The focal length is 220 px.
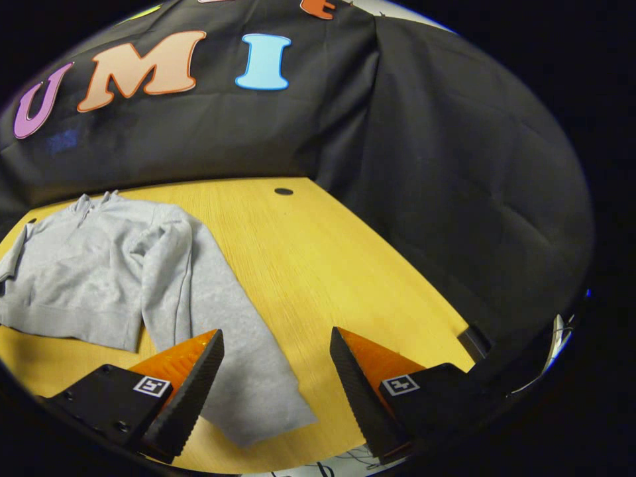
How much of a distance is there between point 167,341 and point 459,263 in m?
0.795

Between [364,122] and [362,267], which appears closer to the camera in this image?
[362,267]

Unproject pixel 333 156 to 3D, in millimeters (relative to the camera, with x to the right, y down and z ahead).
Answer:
(69, -351, 748)

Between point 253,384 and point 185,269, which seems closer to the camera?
point 253,384

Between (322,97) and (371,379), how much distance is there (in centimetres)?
80.7

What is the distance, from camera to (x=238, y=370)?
0.168 meters

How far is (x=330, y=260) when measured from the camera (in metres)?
0.369

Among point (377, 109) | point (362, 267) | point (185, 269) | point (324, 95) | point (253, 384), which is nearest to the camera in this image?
point (253, 384)

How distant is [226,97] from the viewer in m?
0.454

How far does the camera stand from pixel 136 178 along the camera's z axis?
0.452m

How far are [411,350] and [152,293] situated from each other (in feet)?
1.157

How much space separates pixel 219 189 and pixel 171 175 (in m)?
0.178

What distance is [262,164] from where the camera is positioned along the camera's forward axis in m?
0.650

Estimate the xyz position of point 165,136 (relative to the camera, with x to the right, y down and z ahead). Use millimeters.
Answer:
(-420, -349, 430)

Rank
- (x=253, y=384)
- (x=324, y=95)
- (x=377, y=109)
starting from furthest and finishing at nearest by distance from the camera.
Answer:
(x=377, y=109) > (x=324, y=95) > (x=253, y=384)

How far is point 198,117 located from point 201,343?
2.125 feet

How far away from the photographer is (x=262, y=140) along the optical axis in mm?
595

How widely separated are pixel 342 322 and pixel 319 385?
0.330 ft

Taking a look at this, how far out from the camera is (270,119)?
1.844 ft

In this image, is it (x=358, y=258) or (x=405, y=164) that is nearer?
(x=358, y=258)

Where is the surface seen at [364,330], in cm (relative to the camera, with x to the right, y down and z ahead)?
(6.7, 13.6, 25.5)

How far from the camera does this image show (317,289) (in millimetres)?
305

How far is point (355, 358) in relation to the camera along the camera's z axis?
9.9 centimetres
